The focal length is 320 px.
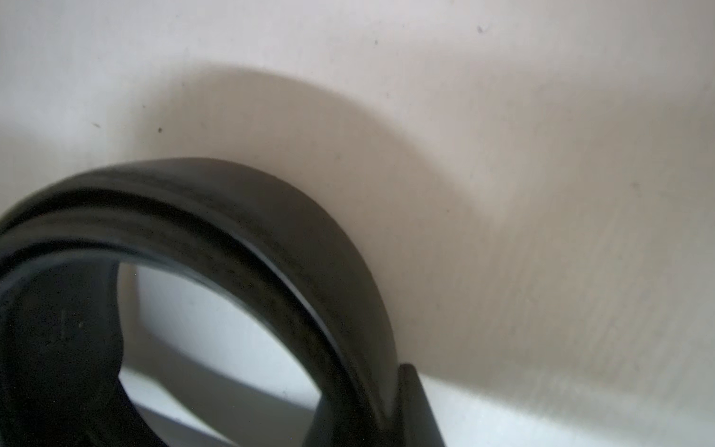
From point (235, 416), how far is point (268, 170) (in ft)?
0.31

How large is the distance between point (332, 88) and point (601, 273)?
0.09m

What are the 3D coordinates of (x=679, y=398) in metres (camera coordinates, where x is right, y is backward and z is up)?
(0.093, -0.092, -0.047)

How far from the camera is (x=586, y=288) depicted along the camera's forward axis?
0.292ft

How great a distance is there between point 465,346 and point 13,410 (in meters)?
0.14

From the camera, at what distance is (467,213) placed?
8.9 cm

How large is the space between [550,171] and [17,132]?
16.7 centimetres

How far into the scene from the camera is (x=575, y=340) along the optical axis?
95 mm

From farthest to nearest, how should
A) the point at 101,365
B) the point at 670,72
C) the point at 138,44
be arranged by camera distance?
the point at 101,365 > the point at 138,44 > the point at 670,72

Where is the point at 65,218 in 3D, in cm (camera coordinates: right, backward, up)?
(-6.9, -7.7, 0.1)

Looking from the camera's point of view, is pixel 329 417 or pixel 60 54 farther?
pixel 60 54

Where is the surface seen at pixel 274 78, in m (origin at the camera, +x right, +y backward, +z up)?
(-0.023, -0.088, 0.038)

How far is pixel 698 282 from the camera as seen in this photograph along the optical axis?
3.22 inches

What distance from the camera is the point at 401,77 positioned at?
0.08m

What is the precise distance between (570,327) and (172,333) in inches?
5.37

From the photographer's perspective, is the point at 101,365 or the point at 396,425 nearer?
the point at 396,425

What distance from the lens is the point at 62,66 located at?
99 mm

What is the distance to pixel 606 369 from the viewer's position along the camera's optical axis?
0.10 meters

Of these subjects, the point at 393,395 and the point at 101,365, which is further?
the point at 101,365

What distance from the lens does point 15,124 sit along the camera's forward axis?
0.354ft

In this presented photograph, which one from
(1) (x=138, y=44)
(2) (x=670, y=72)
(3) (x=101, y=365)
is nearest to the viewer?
(2) (x=670, y=72)

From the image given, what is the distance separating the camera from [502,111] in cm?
7.9

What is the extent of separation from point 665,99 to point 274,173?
102 millimetres
